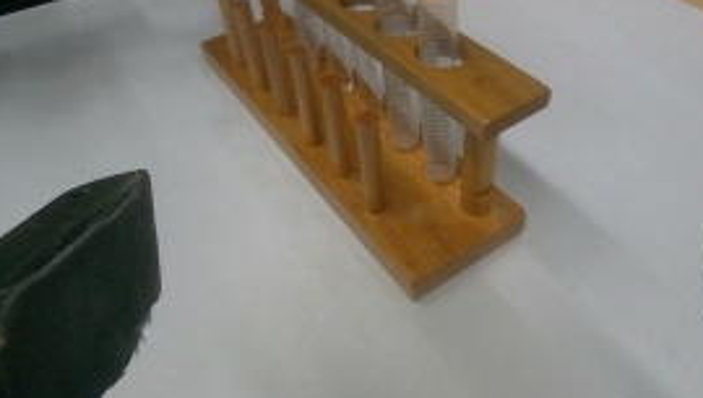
[request] How far back from the lens is the spot at (334, 201)?
[reply] ~28.3cm
[request] Depth reading at the spot at (282, 92)?
[reply] ~31.4cm
[request] Estimate the camera's range to the spot at (371, 27).
[reply] ~25.2cm
